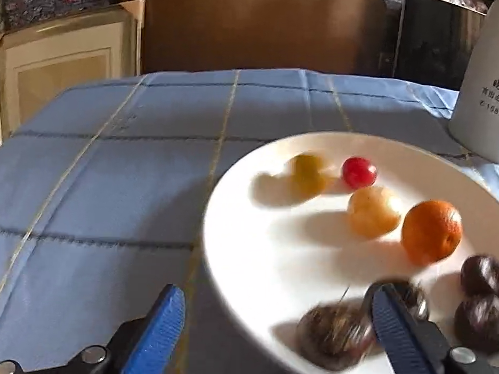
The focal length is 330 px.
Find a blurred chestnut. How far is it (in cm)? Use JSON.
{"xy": [333, 336], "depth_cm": 15.2}
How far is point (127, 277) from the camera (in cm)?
21.0
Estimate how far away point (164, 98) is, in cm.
43.7
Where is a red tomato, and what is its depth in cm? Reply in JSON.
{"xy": [359, 171], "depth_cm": 28.0}
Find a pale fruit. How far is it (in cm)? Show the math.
Pixel: (372, 211)
Endpoints: (362, 189), (382, 235)
Size in pixels = √((382 − 362)² + (235 − 189)²) = 50 px
True size ≈ 3.8 cm
Depth = focal length × true size / size in pixels = 330 × 3.8 / 50 = 25.1 cm
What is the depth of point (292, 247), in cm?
23.5
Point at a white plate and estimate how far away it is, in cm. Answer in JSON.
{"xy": [262, 241], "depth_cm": 23.4}
